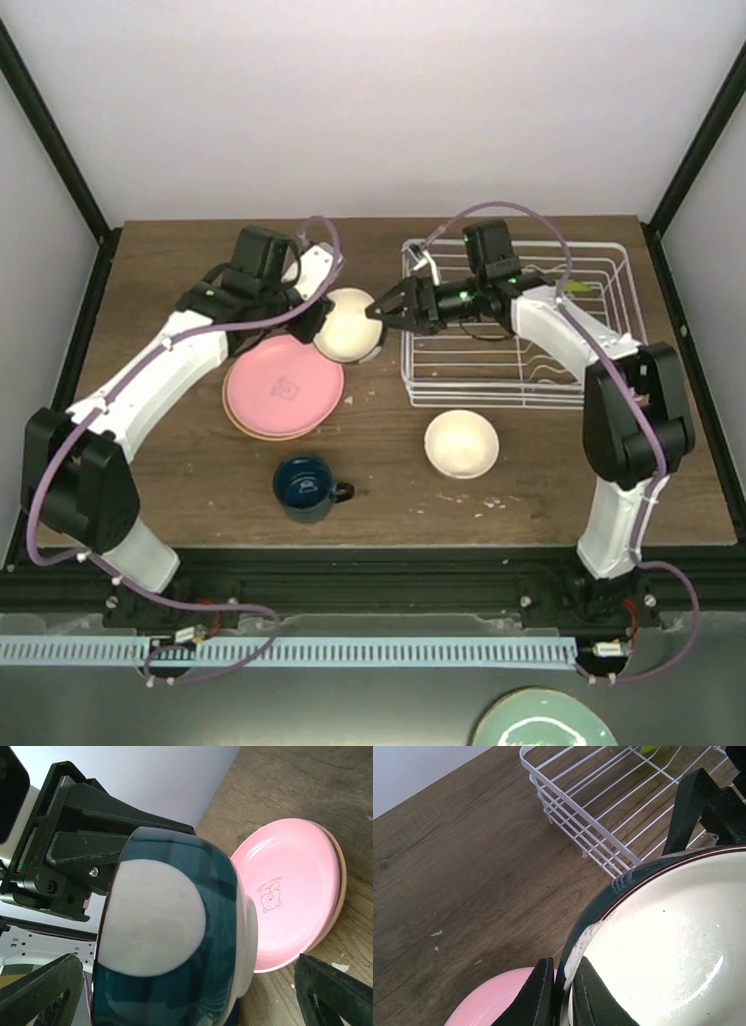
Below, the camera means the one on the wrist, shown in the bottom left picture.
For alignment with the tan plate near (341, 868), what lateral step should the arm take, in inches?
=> right: 6.0
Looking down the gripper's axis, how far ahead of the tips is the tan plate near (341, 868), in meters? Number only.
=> 0.141
